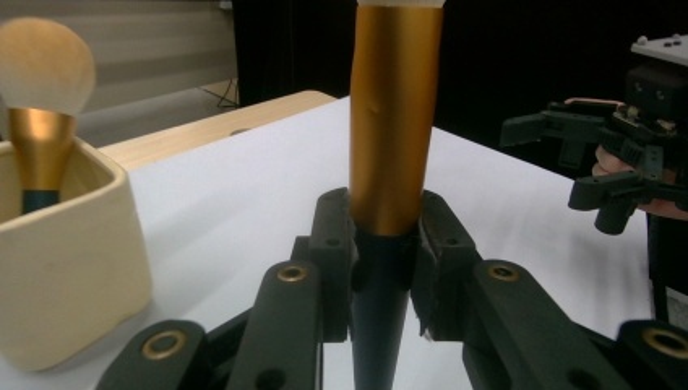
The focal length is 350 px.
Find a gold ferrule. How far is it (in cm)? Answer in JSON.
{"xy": [398, 30], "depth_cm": 6.6}
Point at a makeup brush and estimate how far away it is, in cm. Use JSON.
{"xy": [46, 59], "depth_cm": 18.9}
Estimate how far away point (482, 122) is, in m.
1.004
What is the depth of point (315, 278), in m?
0.067
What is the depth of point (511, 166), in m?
0.527
